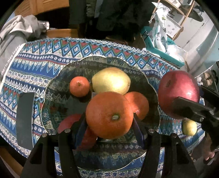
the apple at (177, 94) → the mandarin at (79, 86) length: 0.164m
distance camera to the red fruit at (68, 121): 0.109m
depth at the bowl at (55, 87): 0.171m
